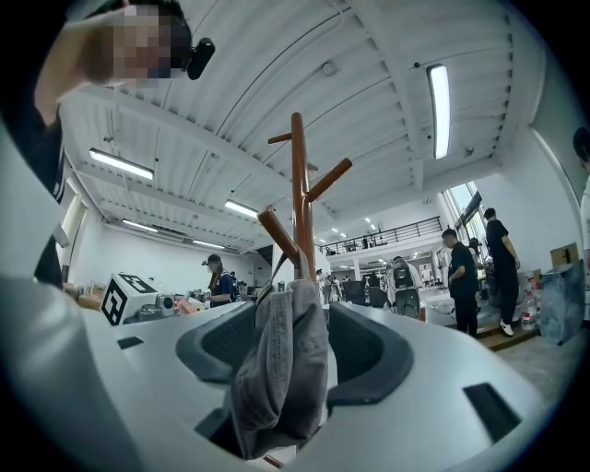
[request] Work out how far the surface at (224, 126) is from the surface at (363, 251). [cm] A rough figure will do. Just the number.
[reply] 813
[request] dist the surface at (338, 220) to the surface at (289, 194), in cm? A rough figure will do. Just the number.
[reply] 159
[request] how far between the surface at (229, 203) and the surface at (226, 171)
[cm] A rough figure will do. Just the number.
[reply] 58
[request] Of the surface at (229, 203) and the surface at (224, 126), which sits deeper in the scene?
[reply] surface at (229, 203)
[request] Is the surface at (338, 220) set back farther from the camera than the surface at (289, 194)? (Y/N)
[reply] Y
